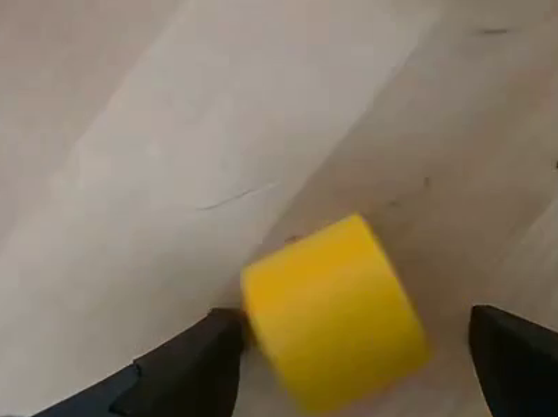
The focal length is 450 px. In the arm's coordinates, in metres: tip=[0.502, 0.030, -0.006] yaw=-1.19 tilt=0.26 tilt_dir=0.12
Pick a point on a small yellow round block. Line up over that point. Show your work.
Small yellow round block: at (335, 333)
Where the gripper would land: (352, 332)
Error right in the picture ≈ -0.008 m
Error up in the picture ≈ 0.007 m
Picture right, in the arm's axes = (cos(yaw), sin(yaw)) = (cos(-1.19), sin(-1.19)) = (0.372, -0.928)
Picture up, in the arm's axes = (-sin(yaw), cos(yaw)) = (0.928, 0.372)
Move = error right × picture right + error up × picture up = -0.008 × (0.372, -0.928) + 0.007 × (0.928, 0.372) = (0.004, 0.010) m
Goal = tip + move = (0.502, 0.030) + (0.004, 0.010) = (0.506, 0.040) m
Length of the move = √(0.004² + 0.010²) = 0.011 m
Lined up before moving (within 0.02 m)? 0.011 < 0.02, so yes
